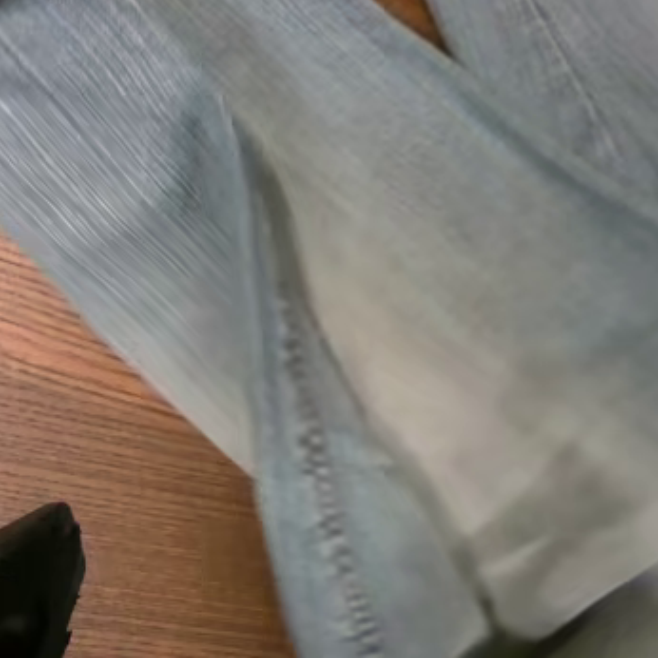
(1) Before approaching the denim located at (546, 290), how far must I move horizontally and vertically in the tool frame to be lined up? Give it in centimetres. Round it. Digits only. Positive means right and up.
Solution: 6, -2
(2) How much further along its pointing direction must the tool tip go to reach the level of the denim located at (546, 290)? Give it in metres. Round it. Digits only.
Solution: 0.14
